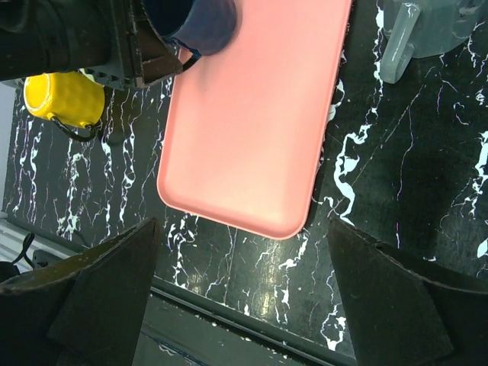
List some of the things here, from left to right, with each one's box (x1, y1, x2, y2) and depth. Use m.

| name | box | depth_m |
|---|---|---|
| yellow mug | [24, 72, 105, 140] | 0.451 |
| pink tray | [157, 0, 352, 239] | 0.371 |
| clear plastic pitcher | [380, 0, 488, 83] | 0.236 |

